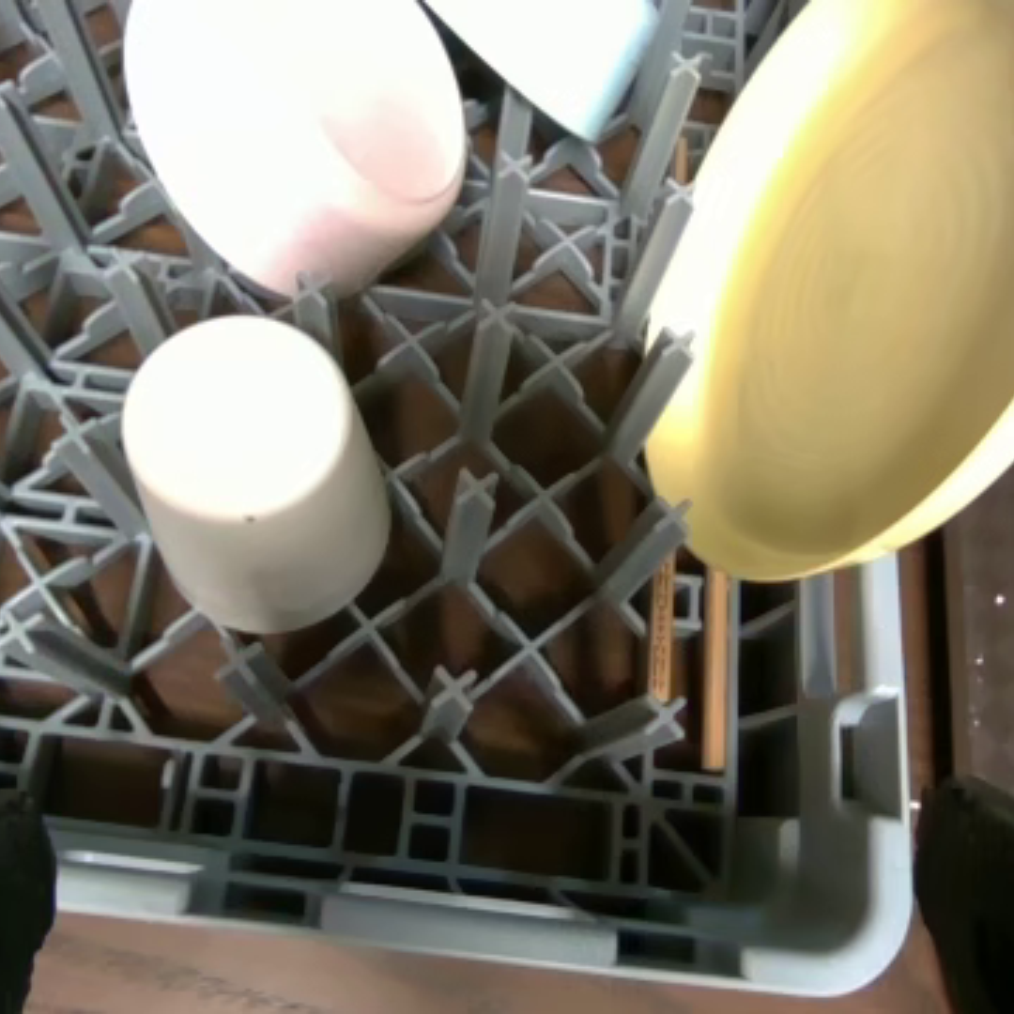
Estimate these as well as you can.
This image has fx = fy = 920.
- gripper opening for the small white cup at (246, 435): 5.7 cm
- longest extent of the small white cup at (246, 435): 9.1 cm
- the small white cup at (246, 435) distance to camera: 22.5 cm
